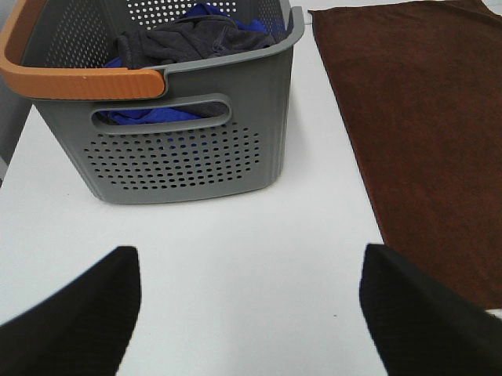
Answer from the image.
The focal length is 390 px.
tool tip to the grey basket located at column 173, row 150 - 27 centimeters
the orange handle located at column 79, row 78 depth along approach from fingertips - 21 centimeters
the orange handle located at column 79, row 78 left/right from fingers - left 13 centimeters
